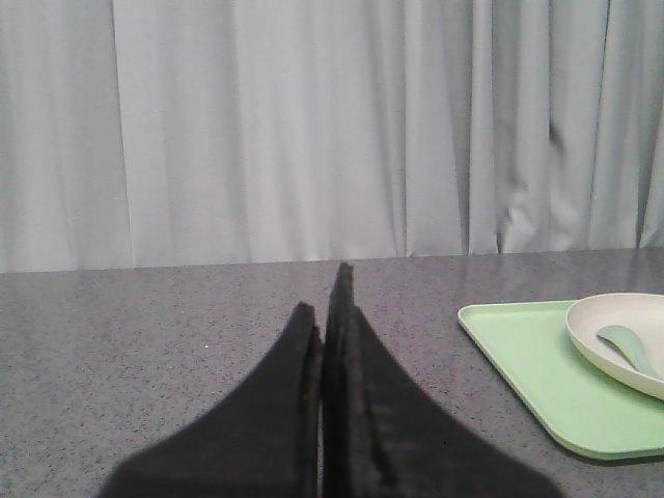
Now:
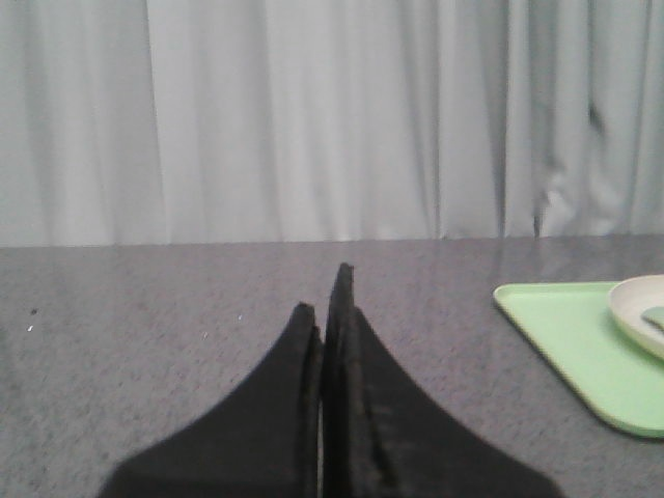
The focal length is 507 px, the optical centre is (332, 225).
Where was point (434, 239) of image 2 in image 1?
[401, 257]
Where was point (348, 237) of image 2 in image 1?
[316, 256]
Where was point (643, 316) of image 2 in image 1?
[599, 335]
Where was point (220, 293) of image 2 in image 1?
[187, 320]
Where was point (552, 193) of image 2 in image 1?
[514, 210]
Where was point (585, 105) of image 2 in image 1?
[543, 125]
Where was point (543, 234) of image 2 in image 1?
[505, 252]
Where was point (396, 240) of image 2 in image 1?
[364, 258]
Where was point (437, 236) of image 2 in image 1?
[404, 254]
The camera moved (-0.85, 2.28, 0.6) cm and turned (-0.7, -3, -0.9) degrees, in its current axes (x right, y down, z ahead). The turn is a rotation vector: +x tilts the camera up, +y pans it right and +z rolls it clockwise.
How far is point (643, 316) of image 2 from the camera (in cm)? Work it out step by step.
Match in image 1: (599, 335)
Lens distortion: small
Corrected for the turn = (599, 335) rotated by (0.7, 3, 0.9) degrees = (631, 336)
Parallax in y = 336 - 316 = 20 px
Pixels from centre = 336 - 225 = 111 px
Depth = (focal length * move down - pixels from centre * move ahead) / parallax = (507 * 2.28 - 111 * 0.6) / 20 = (1155.96 - 66.6) / 20 = 1089.36 / 20 = 54.5 cm
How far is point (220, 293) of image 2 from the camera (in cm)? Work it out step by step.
Match in image 1: (187, 320)
Lens distortion: small
Corrected for the turn = (187, 320) rotated by (0.7, 3, 0.9) degrees = (214, 310)
Parallax in y = 310 - 293 = 17 px
Pixels from centre = 310 - 225 = 85 px
Depth = (focal length * move down - pixels from centre * move ahead) / parallax = (507 * 2.28 - 85 * 0.6) / 17 = (1155.96 - 51) / 17 = 1104.96 / 17 = 65.0 cm
